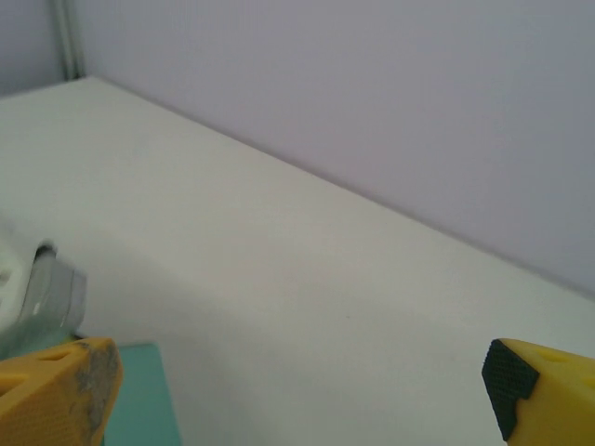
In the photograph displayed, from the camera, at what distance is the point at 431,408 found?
0.36 metres

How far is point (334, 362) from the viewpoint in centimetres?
37.7

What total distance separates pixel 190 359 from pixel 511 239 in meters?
0.49

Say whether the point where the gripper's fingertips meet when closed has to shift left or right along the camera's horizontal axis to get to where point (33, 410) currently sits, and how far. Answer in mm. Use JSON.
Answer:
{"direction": "left", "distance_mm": 50}

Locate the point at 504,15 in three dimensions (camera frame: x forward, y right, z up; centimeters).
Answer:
(42.1, 24.0, 24.3)

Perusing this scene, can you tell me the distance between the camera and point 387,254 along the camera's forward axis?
1.739 ft

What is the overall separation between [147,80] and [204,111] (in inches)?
5.32

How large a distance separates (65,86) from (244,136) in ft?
1.19

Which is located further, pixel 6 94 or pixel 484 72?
pixel 6 94

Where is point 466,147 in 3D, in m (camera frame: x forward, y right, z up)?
(0.513, 0.236, 0.107)

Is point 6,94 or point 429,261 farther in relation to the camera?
point 6,94

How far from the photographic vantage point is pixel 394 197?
0.60 m

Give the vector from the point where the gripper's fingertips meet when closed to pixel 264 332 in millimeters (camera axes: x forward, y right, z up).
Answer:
(292, -38, -81)

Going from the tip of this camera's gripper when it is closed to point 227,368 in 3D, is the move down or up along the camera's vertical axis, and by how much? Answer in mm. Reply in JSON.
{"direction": "down", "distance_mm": 104}

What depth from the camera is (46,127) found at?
22.54 inches

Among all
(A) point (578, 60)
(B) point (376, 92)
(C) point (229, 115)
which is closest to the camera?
(A) point (578, 60)

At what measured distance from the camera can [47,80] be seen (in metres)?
0.73

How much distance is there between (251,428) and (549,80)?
504 millimetres

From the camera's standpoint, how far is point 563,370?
0.07 m

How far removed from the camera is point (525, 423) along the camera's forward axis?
0.258ft

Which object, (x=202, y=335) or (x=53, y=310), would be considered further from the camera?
(x=202, y=335)

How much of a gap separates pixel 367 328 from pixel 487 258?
0.921 ft

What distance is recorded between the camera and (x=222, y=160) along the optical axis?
2.027 ft

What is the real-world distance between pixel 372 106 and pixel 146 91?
0.45 metres

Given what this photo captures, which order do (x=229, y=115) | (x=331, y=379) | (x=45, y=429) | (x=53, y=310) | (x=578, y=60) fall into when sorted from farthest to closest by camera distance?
(x=229, y=115), (x=578, y=60), (x=331, y=379), (x=53, y=310), (x=45, y=429)

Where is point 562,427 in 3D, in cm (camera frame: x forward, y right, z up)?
(6.8, 5.0, -3.9)

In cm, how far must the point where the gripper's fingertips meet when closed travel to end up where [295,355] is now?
29.7
